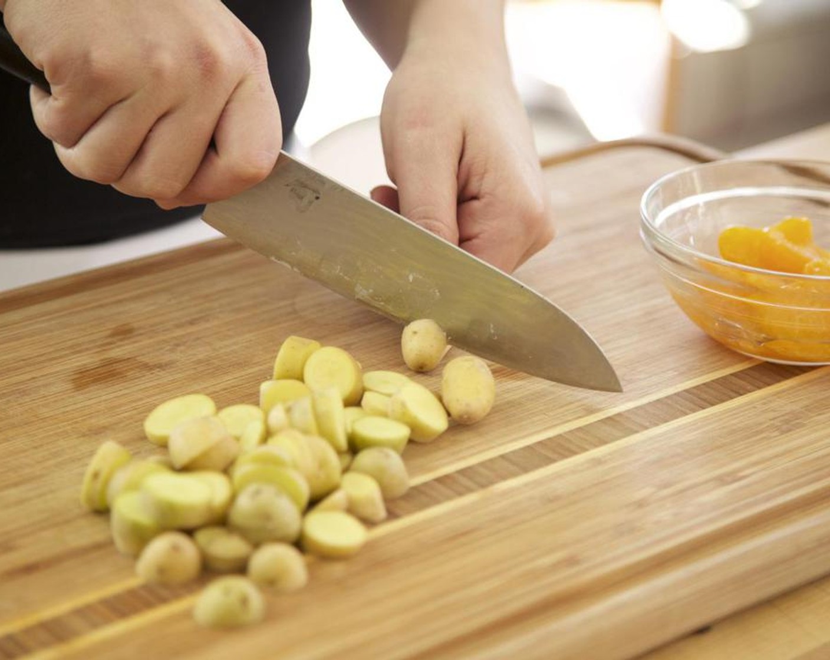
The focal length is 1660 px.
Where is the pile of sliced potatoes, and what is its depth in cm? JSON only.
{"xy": [277, 469], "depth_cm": 62.0}
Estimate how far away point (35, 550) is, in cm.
63.5
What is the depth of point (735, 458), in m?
0.683
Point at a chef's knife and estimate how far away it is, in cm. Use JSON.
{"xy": [406, 272], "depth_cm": 74.8}
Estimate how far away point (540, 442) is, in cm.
69.4
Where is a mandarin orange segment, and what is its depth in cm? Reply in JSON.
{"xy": [784, 253], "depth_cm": 74.2}
